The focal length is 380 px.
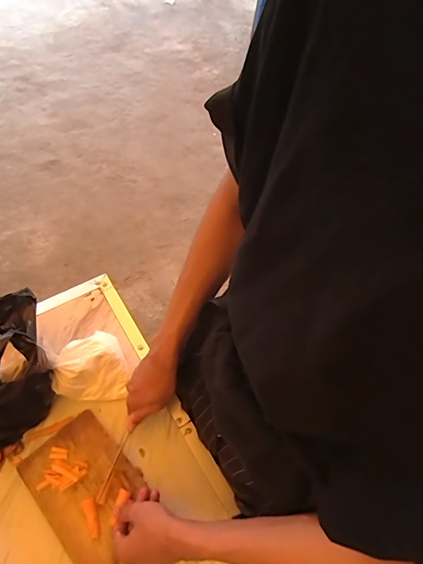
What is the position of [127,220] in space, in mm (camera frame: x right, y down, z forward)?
(-394, -293, 1758)

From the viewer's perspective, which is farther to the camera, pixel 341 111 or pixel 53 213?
pixel 53 213

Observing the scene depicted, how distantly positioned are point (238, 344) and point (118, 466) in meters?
0.350

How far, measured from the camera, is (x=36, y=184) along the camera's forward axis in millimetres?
1842

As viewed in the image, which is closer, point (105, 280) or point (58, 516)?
point (58, 516)

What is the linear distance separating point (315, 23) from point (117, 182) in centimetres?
177.5

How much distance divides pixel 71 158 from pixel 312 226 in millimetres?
1973

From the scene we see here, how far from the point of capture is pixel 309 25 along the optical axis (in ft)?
0.793

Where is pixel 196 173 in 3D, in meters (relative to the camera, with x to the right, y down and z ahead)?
(-0.082, -0.585, 2.022)

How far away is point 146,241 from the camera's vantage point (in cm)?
170.9

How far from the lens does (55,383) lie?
61.0 centimetres

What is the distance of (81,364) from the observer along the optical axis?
611mm

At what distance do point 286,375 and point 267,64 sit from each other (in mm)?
244

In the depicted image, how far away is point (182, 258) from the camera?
1.709 m

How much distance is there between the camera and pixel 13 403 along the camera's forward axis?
54.2 cm

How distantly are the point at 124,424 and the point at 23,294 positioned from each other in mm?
270

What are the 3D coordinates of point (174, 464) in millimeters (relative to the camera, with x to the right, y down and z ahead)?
(-61, 293, 622)

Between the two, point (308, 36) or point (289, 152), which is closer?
point (308, 36)

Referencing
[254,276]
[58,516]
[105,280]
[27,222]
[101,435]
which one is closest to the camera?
[254,276]

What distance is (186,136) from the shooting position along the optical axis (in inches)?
85.46

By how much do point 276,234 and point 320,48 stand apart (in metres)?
0.133

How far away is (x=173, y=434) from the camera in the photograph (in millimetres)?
636

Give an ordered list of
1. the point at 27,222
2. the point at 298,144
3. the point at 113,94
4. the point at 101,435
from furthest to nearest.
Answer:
the point at 113,94
the point at 27,222
the point at 101,435
the point at 298,144
